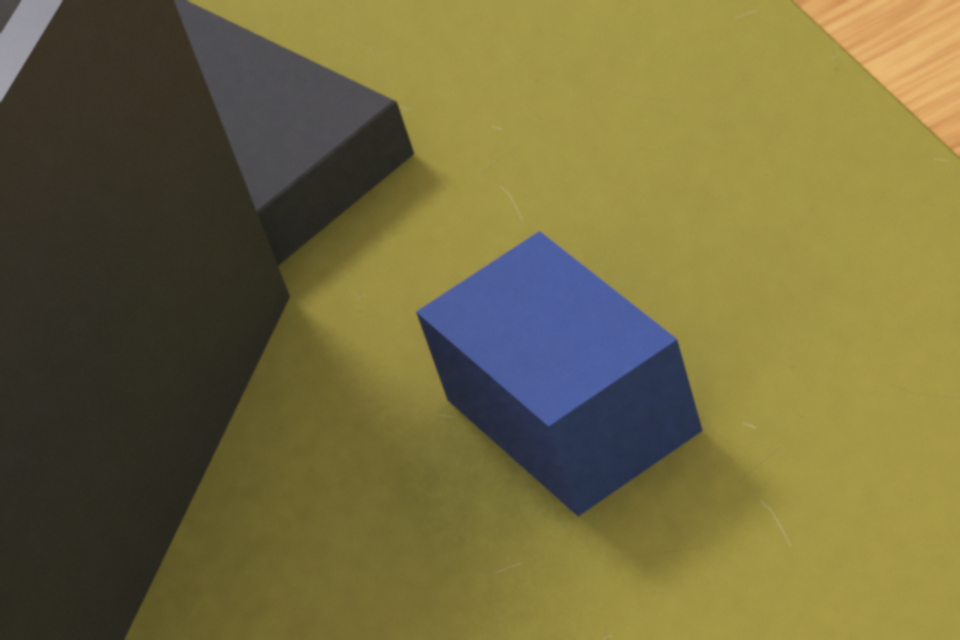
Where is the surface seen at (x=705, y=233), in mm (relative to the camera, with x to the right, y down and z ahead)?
(74, -28, 987)

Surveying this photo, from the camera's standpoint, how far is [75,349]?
88.3cm

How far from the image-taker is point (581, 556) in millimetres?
896

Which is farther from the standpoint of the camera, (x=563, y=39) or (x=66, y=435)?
(x=563, y=39)

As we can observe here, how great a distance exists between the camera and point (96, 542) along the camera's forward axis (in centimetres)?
89.9

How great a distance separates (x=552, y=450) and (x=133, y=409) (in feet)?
0.426

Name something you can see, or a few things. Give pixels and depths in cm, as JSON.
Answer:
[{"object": "block", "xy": [561, 372], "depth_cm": 89.7}]

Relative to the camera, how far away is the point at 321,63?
1.106 m

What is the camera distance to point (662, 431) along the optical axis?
911 mm

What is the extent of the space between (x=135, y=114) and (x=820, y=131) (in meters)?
0.239

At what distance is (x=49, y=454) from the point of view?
0.872m

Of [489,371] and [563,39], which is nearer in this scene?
[489,371]

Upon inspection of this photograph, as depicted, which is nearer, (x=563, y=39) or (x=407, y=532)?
(x=407, y=532)

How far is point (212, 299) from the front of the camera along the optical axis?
0.962m

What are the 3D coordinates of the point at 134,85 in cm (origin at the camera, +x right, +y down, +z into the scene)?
(-10.4, -7.1, 91.0)

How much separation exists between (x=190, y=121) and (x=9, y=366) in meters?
0.128

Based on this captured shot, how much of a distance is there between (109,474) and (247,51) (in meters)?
0.226

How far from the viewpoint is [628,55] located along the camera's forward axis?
1.065 m
